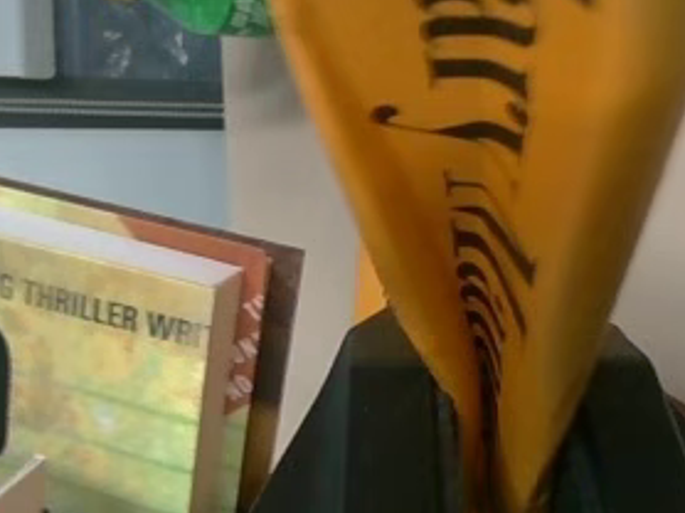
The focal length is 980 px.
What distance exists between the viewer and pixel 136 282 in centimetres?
20.3

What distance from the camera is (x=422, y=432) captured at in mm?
68

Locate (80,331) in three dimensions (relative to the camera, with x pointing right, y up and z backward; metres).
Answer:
(-0.055, -0.016, -0.208)

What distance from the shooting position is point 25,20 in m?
0.880

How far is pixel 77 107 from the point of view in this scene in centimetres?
91.4

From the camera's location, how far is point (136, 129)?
3.108 ft

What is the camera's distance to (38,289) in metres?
0.208

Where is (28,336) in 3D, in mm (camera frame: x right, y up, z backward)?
(-67, -17, -211)

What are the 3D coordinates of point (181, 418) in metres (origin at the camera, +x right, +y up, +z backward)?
(-0.034, -0.034, -0.208)

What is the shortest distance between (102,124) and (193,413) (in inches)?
30.15

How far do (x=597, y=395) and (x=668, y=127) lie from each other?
0.022 meters

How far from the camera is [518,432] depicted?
0.069 m

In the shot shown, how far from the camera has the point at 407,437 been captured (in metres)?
0.067

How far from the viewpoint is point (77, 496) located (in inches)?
8.58
